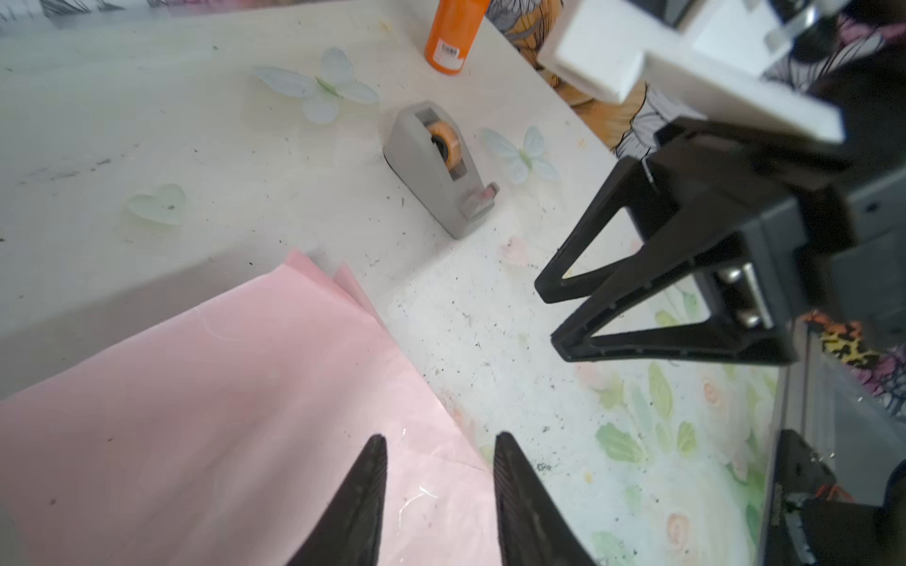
**Question:** Is the paper at (180, 453) neither left of the centre nor in the exact middle of the photo?
**Answer:** no

**Question:** Ranking the objects by how close they appear to the image's bottom edge, closest first, does the orange bottle at (441, 42) rank above the small grey tape dispenser at (426, 152)?
**Answer:** no

**Question:** To keep the part of the paper at (180, 453) in view, which half of the photo should you cover, the right or left?
**Answer:** right

